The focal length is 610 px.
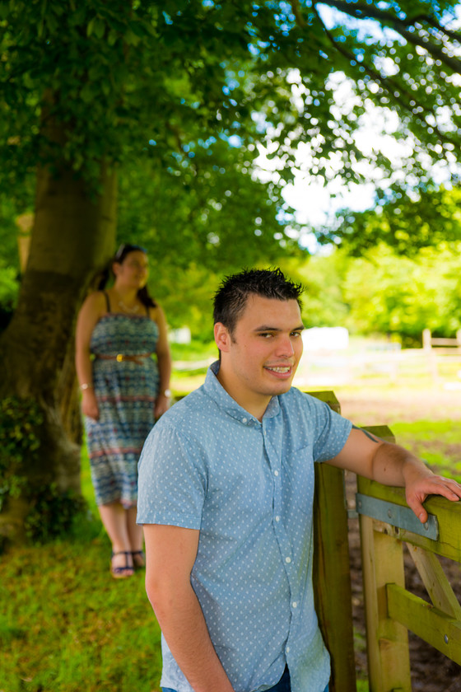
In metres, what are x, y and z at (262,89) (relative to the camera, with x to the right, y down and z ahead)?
(0.23, -1.89, 4.48)

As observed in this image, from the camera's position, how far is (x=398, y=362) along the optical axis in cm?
2566

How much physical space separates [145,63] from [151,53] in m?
0.38

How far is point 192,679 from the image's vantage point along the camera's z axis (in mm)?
1698

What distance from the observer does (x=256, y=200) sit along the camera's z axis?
22.5ft

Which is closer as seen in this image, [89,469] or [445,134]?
[445,134]

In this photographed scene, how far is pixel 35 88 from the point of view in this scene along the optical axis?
4.04m

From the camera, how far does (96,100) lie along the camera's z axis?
4.09 metres

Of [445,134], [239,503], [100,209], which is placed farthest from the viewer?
[100,209]

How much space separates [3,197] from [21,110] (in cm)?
379

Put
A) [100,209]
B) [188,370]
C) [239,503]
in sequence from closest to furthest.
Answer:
[239,503] < [100,209] < [188,370]

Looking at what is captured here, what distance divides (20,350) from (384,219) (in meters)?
3.69

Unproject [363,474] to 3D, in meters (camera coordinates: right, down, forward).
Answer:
(0.46, 0.45, 2.11)

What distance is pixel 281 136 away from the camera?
405cm

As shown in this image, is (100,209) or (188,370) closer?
(100,209)

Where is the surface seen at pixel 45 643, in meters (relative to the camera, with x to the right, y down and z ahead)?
(-1.04, 1.67, 3.41)

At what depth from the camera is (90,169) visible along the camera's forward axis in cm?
504

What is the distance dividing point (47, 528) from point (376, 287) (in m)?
35.5

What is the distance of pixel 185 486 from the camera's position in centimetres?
172

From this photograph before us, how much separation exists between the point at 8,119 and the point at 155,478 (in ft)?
12.0

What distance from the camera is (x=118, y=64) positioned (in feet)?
11.9

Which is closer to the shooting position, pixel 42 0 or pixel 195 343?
pixel 42 0

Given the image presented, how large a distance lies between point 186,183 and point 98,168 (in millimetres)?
1143
